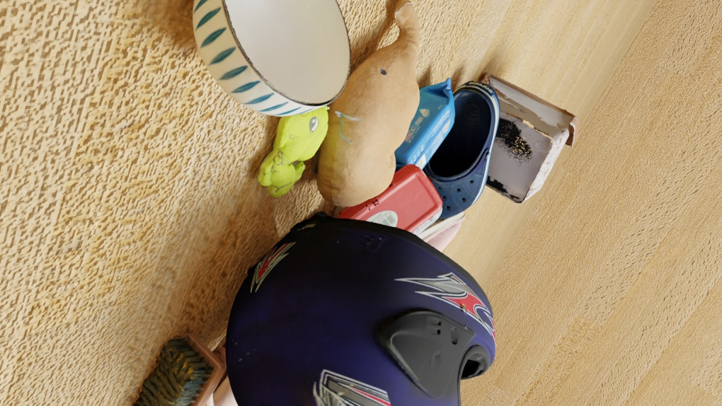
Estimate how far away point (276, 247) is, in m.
0.763
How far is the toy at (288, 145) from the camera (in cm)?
63.4
